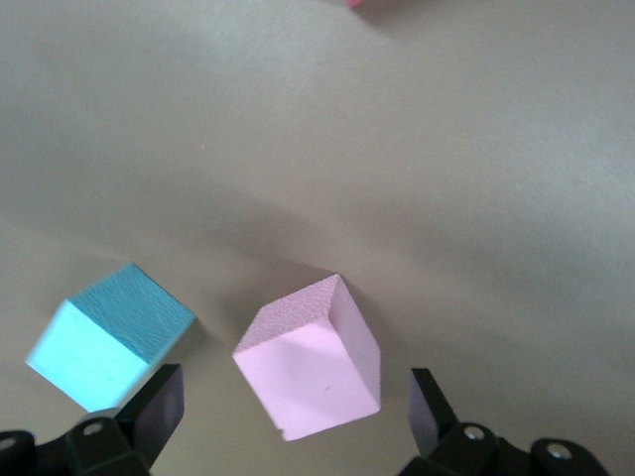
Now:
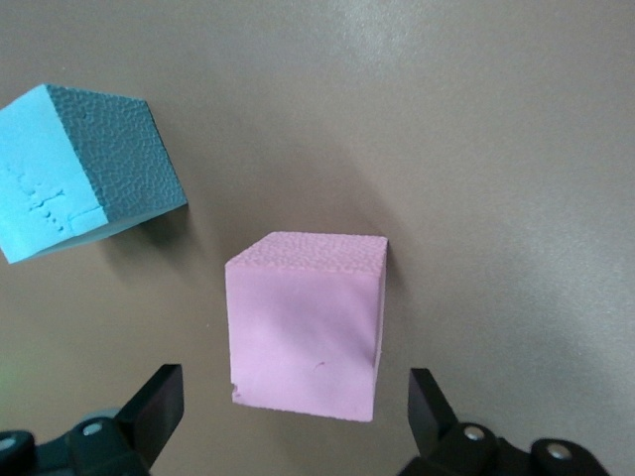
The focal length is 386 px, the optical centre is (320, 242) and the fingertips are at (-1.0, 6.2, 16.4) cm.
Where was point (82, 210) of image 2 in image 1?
[128, 364]
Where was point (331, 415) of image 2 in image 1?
[351, 419]
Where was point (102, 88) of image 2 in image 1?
[101, 274]
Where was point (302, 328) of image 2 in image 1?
[303, 371]
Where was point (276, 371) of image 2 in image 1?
[301, 407]
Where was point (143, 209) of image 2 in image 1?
[166, 341]
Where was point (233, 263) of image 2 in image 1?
[237, 352]
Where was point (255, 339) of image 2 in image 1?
[278, 393]
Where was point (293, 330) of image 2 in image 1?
[298, 375]
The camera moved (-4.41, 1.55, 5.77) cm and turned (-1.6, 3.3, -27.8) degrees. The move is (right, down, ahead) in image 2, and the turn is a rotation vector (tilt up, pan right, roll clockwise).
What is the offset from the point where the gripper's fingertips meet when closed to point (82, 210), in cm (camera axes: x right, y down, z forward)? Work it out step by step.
Same point in image 1: (128, 364)
Lens distortion: small
Corrected for the turn = (128, 364) rotated by (1.6, -3.3, 27.8) degrees = (67, 245)
Parallax in y = 245 - 210 = 35 px
Pixels from centre = 245 - 242 = 3 px
Depth = (focal length * move down - pixels from centre * move ahead) / parallax = (386 * 1.55 - 3 * 5.77) / 35 = (598.3 - 17.31) / 35 = 580.99 / 35 = 16.6 cm
Right of the camera = (x - centre x) * depth / focal length = (82 - 320) * 16.6 / 386 = -10.2 cm
Down from the camera = (y - centre y) * depth / focal length = (210 - 242) * 16.6 / 386 = -1.4 cm
Offset = (right, down, depth) - fingertips = (-10.2, -1.4, 16.6) - (-1.0, 6.2, 16.4) = (-9.2, -7.6, 0.2) cm
Between the fingers? no
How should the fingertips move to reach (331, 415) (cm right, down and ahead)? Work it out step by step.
Same point in image 1: (351, 419)
Lens distortion: small
Corrected for the turn = (351, 419) rotated by (1.6, -3.3, 27.8) degrees = (247, 396)
Parallax in x = 247 - 331 = -84 px
Pixels from centre = 247 - 320 = -73 px
Depth = (focal length * move right - pixels from centre * move ahead) / parallax = (386 * (-4.41) - (-73) * 5.77) / (-84) = (-1702.26 - (-421.21)) / (-84) = -1281.05 / (-84) = 15.3 cm
Right of the camera = (x - centre x) * depth / focal length = (331 - 320) * 15.3 / 386 = 0.4 cm
Down from the camera = (y - centre y) * depth / focal length = (415 - 242) * 15.3 / 386 = 6.9 cm
Offset = (right, down, depth) - fingertips = (0.4, 6.9, 15.3) - (-1.0, 6.2, 16.4) = (1.4, 0.7, -1.1) cm
Between the fingers? yes
